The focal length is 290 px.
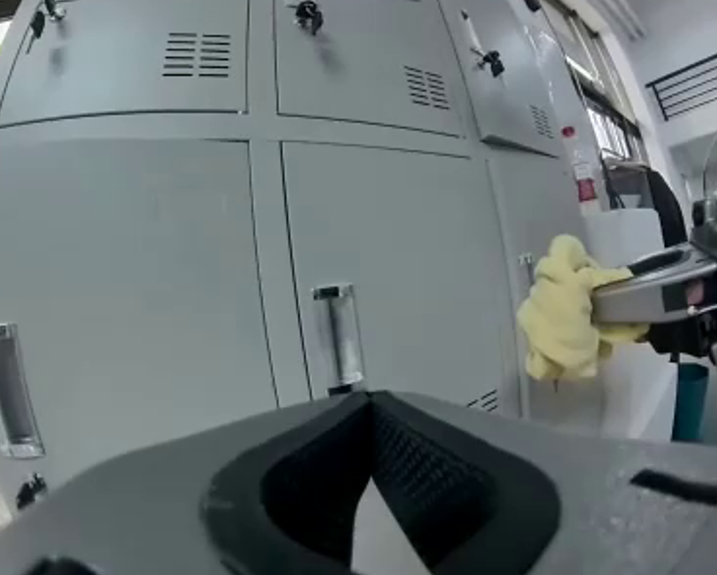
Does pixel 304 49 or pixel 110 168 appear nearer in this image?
pixel 110 168

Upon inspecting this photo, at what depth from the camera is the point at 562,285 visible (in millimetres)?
188

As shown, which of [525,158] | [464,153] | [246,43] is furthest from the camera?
[525,158]

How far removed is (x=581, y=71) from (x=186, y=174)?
12.894 ft

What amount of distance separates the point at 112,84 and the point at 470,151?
17.14 inches

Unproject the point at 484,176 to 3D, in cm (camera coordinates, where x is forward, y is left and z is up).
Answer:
(37.9, -18.0, 15.5)

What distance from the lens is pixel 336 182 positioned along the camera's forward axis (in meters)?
0.286

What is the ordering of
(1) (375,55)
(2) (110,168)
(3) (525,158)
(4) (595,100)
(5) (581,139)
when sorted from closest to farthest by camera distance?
(2) (110,168), (1) (375,55), (3) (525,158), (5) (581,139), (4) (595,100)

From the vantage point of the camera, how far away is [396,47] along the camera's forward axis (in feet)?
1.071

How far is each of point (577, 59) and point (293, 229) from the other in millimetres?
4323

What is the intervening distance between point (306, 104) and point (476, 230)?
10.24 inches

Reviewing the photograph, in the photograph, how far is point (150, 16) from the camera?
198mm

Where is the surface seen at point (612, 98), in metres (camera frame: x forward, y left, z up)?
(2.775, -3.545, 2.502)

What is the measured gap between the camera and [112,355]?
19.1 cm

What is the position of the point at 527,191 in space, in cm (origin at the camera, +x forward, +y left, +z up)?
(42.0, -27.3, 14.9)

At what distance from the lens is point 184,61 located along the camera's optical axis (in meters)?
0.219

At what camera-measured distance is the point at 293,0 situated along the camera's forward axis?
0.866 ft

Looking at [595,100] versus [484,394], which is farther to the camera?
[595,100]

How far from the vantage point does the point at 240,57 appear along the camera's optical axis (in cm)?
24.3

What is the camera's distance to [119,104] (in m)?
0.197

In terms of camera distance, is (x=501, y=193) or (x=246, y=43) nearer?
(x=246, y=43)

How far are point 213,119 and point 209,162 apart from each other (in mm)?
46

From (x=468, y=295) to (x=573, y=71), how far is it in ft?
11.306
